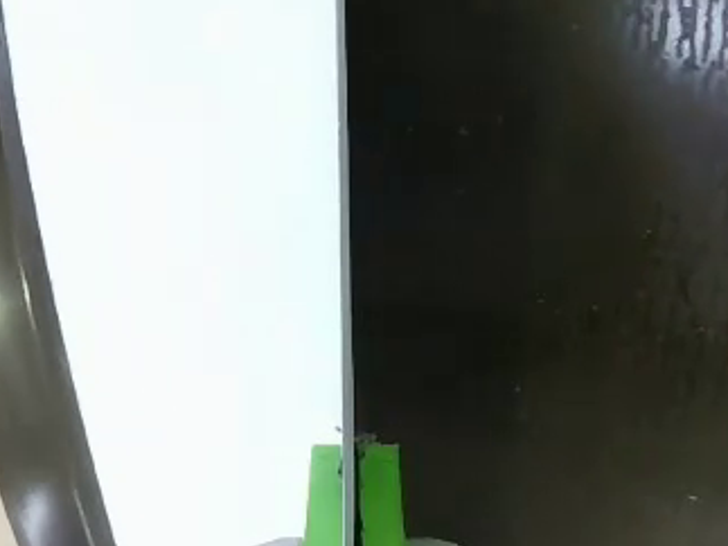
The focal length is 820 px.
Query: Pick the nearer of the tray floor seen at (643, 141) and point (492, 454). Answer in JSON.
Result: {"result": "tray floor seen at (643, 141)"}
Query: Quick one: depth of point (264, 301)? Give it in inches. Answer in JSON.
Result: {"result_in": 8.2}
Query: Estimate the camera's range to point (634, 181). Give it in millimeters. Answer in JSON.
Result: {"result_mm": 143}
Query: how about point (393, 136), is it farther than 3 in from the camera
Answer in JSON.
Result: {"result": true}
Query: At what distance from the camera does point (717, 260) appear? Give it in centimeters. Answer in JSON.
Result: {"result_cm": 13.9}
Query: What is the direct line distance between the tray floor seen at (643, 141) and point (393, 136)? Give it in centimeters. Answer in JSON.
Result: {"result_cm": 5.3}
